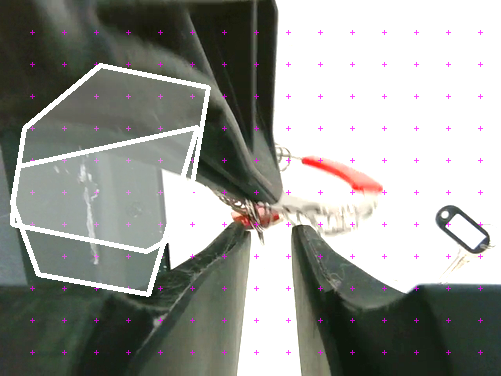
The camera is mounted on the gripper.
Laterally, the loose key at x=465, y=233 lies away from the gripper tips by 15.5 centimetres to the right.
